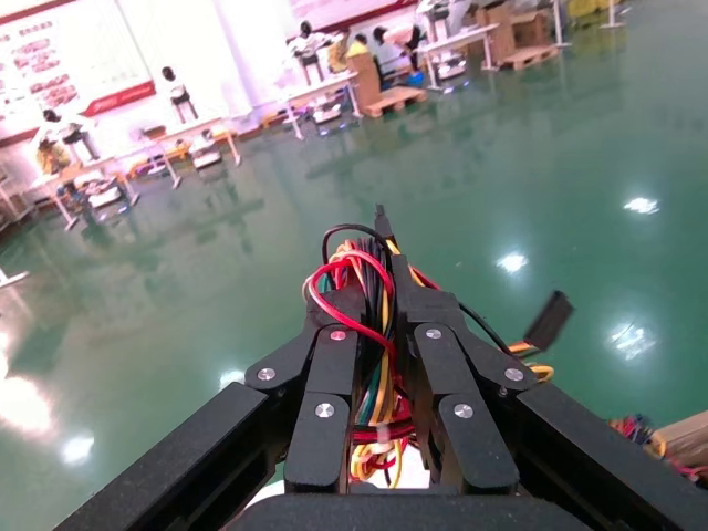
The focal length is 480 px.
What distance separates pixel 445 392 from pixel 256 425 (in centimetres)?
4.0

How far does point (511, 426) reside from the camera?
0.104 meters

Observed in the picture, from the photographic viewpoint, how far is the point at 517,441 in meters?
0.103

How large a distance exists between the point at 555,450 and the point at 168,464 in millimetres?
72

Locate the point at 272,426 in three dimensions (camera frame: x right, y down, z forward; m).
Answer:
(-0.018, 0.035, 0.104)

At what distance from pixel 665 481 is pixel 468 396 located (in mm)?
36

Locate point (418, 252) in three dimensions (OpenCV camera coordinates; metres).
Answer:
(0.379, -0.074, 2.827)

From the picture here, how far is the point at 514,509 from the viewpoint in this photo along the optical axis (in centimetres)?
6.6

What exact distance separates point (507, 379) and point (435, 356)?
0.055 feet

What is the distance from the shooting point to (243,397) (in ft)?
0.328

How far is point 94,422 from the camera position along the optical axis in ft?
7.691

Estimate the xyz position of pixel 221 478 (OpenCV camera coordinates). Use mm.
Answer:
(-25, 41, 91)

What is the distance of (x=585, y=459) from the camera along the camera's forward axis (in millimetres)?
85

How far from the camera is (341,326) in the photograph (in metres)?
0.131

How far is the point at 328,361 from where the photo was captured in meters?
0.114

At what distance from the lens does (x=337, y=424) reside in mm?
93
